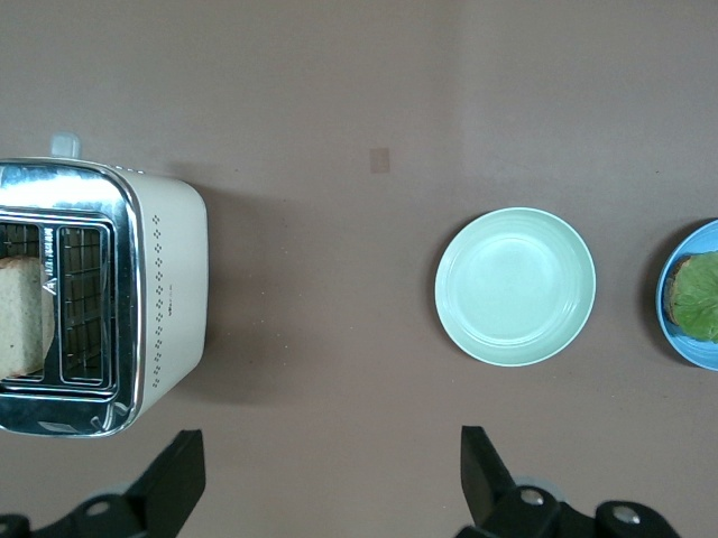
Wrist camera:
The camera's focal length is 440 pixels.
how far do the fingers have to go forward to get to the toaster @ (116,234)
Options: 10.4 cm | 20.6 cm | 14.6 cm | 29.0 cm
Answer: 20.6 cm
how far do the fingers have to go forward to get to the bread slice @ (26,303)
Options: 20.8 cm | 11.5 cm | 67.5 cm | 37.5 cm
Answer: 20.8 cm
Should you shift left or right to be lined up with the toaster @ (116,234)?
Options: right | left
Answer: left
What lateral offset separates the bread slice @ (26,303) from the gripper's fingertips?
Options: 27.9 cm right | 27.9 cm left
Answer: 27.9 cm left
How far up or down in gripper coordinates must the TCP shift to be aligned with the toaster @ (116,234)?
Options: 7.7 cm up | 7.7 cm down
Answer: 7.7 cm up
